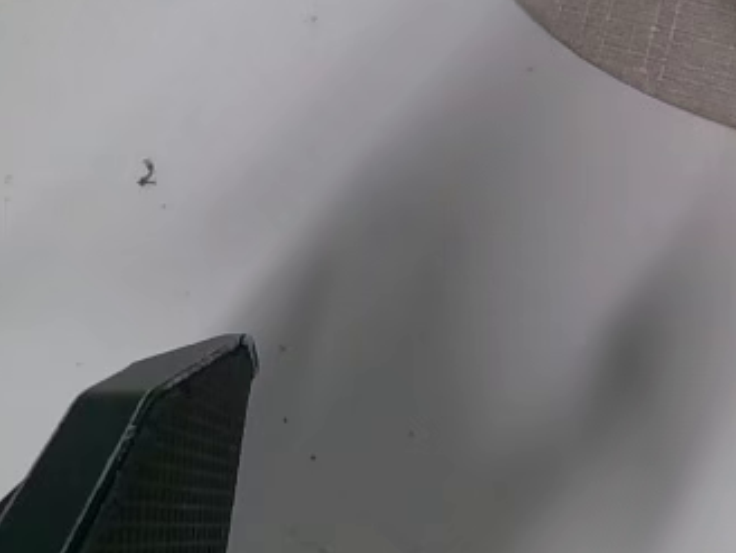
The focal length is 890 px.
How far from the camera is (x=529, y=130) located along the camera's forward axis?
179mm

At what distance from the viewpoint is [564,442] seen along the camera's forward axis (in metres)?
0.16

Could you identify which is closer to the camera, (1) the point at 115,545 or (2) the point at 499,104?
(1) the point at 115,545

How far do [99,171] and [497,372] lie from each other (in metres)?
0.08

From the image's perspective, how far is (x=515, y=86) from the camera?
18.1 centimetres

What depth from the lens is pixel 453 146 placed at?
0.579ft

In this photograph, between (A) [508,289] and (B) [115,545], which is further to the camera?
(A) [508,289]

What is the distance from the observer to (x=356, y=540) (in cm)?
15.0

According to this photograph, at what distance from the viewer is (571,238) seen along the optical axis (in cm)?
17.2

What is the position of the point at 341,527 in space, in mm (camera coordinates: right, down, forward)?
(-4, 43, 151)

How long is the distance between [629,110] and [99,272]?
0.11 metres

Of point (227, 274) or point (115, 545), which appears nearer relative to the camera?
point (115, 545)

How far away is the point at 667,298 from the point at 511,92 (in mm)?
52

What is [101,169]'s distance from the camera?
168 mm

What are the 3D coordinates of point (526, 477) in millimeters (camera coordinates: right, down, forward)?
(29, 36, 157)

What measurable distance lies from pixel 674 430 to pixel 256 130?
0.322 feet

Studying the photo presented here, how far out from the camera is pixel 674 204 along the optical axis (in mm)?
175

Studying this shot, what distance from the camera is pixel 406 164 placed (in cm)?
17.5

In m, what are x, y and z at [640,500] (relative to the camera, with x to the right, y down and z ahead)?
(0.050, 0.041, 0.156)

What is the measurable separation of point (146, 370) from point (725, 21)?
0.493 feet
